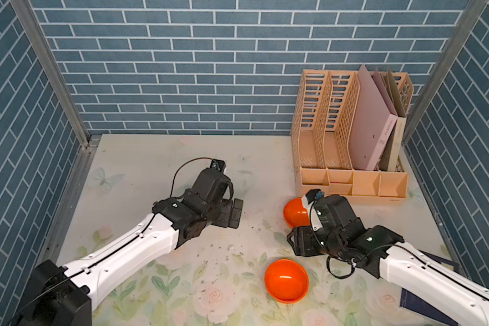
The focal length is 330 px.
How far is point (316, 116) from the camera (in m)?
1.181
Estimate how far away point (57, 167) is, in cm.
109.3
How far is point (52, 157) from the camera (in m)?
1.060
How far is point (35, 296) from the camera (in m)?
0.438
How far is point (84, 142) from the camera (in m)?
1.253
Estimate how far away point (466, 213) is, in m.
0.947
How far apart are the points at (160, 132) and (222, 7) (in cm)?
52.7
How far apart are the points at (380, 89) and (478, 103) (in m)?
0.257
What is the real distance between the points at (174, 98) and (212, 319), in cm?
70.0
